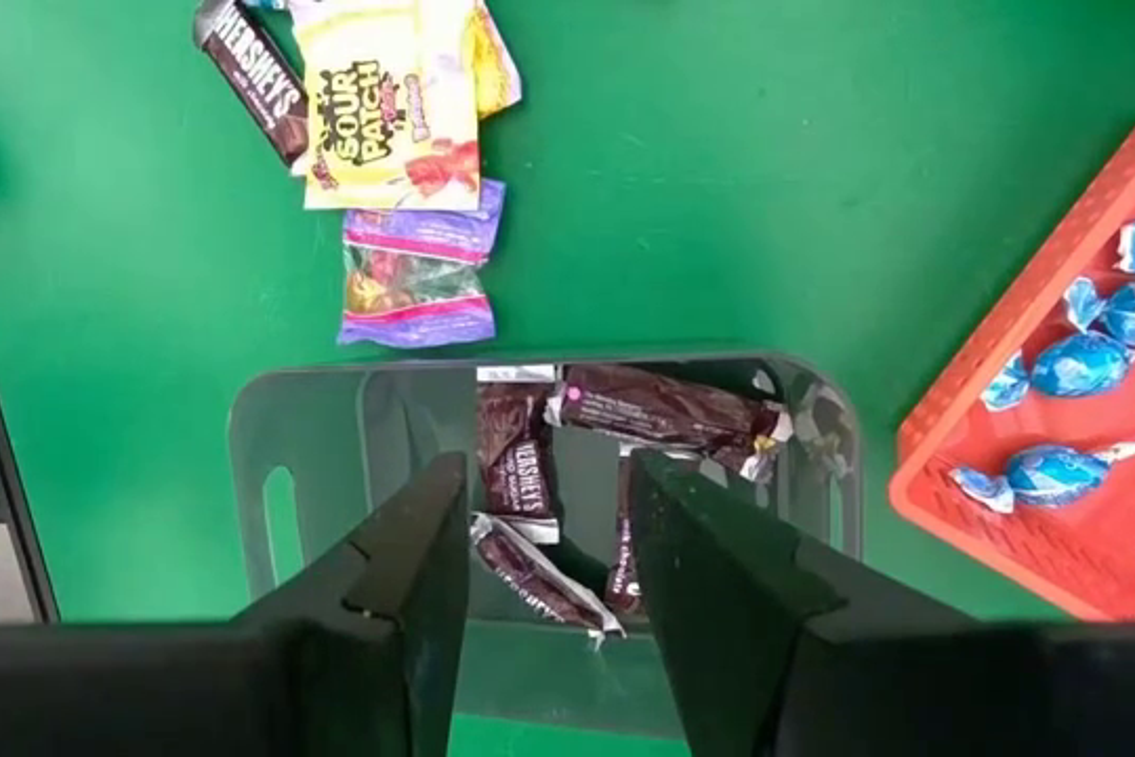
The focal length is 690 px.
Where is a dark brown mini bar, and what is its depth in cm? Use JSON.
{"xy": [251, 78], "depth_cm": 29.3}
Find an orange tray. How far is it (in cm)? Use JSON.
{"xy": [984, 455], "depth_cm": 23.4}
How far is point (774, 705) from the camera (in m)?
0.064
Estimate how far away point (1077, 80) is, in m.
0.215
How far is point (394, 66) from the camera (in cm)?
26.3
